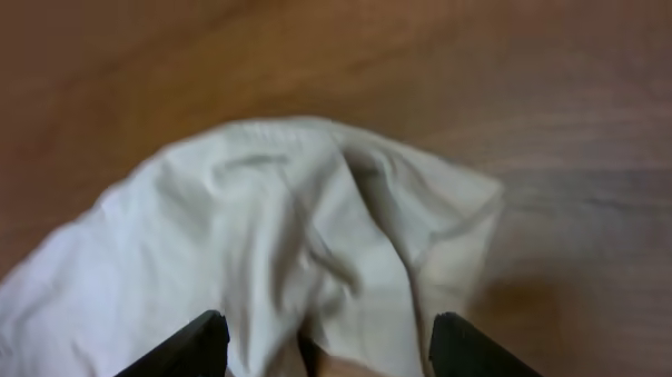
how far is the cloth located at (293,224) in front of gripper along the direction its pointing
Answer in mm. 68 millimeters
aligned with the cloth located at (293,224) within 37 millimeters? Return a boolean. true
